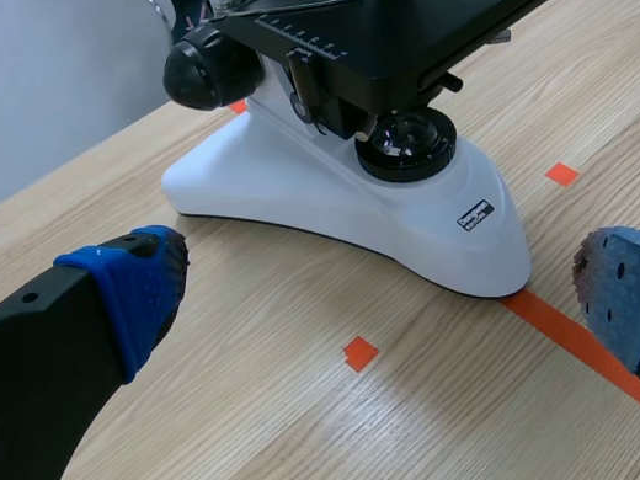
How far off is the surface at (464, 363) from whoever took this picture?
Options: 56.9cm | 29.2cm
29.2cm
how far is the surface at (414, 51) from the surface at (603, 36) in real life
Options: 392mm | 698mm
392mm
